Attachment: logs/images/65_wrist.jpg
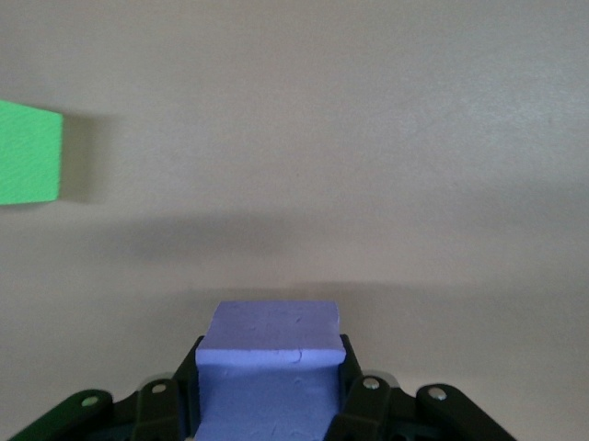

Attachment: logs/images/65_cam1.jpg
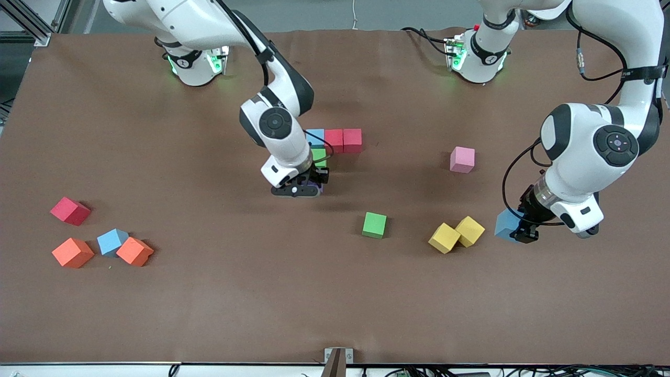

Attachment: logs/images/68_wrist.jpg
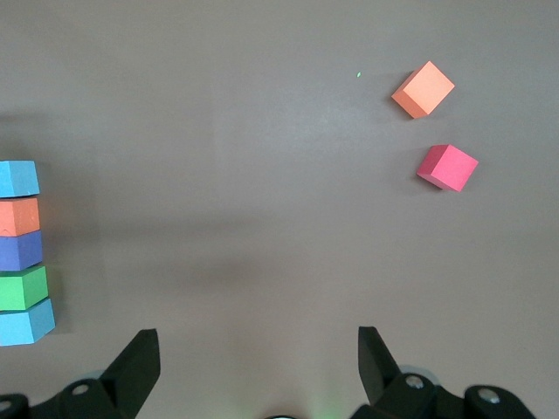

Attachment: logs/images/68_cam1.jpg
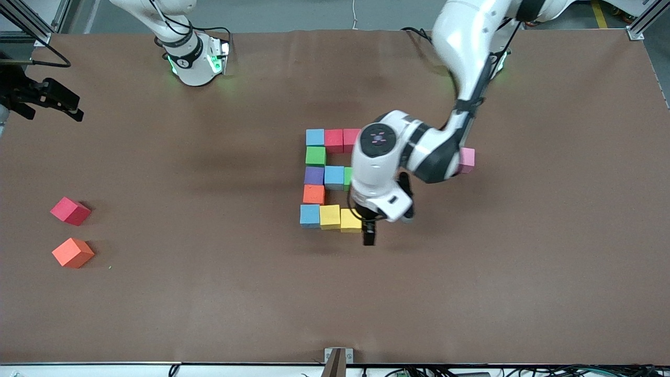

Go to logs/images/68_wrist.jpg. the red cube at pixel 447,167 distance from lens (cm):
57
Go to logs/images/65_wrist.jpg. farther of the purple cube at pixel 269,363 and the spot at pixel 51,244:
spot at pixel 51,244
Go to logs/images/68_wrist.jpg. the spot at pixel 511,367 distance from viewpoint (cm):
69
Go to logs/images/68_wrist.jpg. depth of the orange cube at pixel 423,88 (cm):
55
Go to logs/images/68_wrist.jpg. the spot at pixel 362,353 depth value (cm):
15
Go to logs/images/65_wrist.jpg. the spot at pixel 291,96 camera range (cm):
22
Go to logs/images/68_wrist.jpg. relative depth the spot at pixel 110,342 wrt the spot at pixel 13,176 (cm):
11
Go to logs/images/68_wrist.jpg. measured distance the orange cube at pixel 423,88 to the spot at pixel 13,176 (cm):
69
